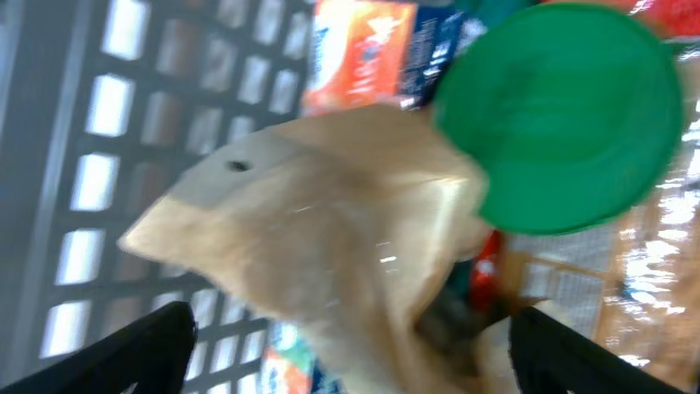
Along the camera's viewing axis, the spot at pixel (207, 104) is 19.9 centimetres out.
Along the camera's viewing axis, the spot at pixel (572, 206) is 10.0 centimetres out.
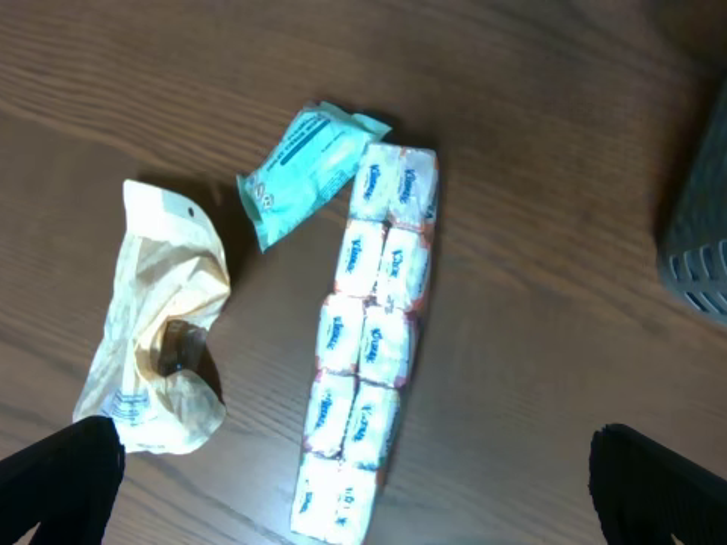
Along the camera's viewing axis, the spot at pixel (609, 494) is 9.0 centimetres out.
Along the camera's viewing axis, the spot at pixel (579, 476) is 37.6 centimetres out.
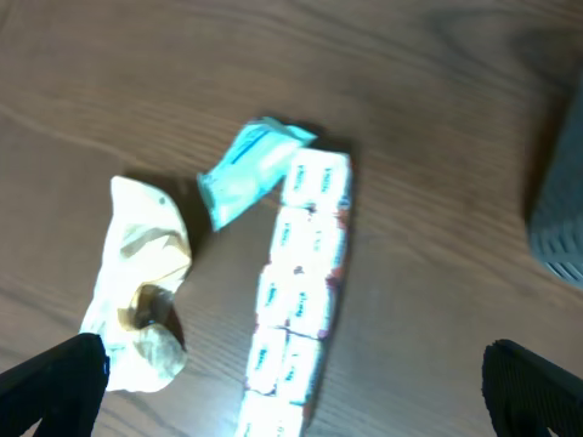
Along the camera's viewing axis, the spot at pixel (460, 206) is 39.8 centimetres out.
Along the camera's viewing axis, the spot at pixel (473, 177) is 40.1 centimetres out.
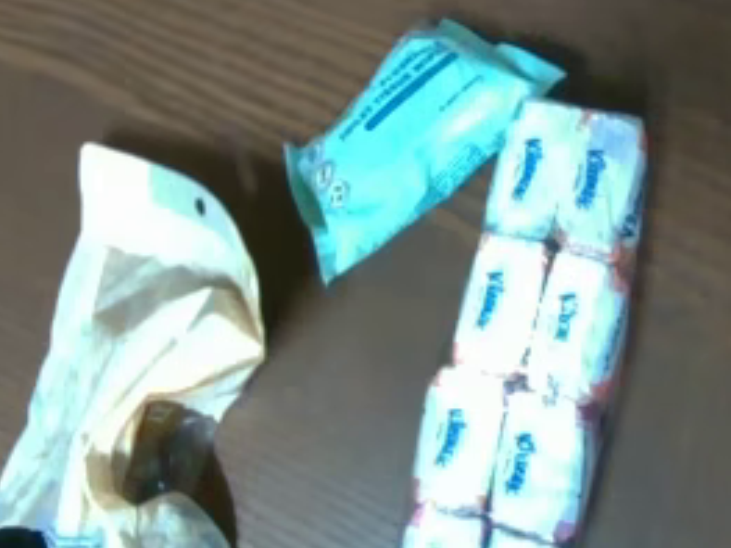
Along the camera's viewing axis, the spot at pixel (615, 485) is 38.5 centimetres out.
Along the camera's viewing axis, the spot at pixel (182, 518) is 39.3 centimetres out.
